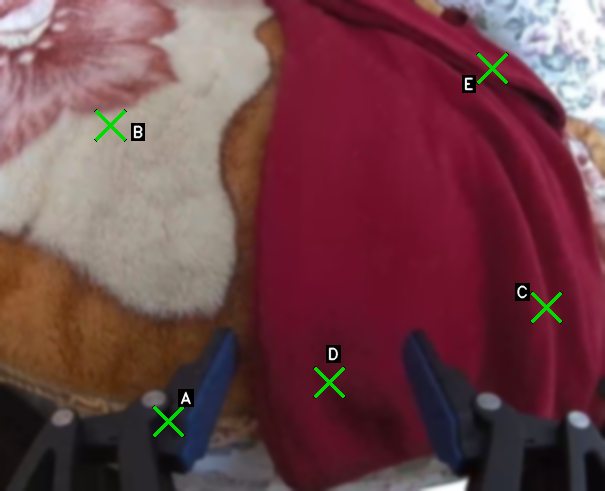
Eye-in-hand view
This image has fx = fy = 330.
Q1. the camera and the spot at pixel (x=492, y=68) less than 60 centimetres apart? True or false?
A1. True.

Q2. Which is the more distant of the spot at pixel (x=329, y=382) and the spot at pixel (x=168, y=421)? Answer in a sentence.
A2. Of the spot at pixel (x=329, y=382) and the spot at pixel (x=168, y=421), the more remote from the camera is the spot at pixel (x=329, y=382).

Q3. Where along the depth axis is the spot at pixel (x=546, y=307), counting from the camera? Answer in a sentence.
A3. Relative to the camera, the spot at pixel (x=546, y=307) sits at a depth of 14.7 centimetres.

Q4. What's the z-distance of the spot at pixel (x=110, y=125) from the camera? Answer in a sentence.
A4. From where the picture was taken, the spot at pixel (x=110, y=125) is about 12.7 centimetres away.

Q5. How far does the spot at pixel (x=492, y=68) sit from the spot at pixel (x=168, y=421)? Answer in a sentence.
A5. Taking depth into account, the spot at pixel (x=168, y=421) and the spot at pixel (x=492, y=68) are 37.0 centimetres apart.

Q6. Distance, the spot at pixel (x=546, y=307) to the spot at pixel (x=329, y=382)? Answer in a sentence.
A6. Measured in 3D, the distance from the spot at pixel (x=546, y=307) to the spot at pixel (x=329, y=382) is 13.1 centimetres.

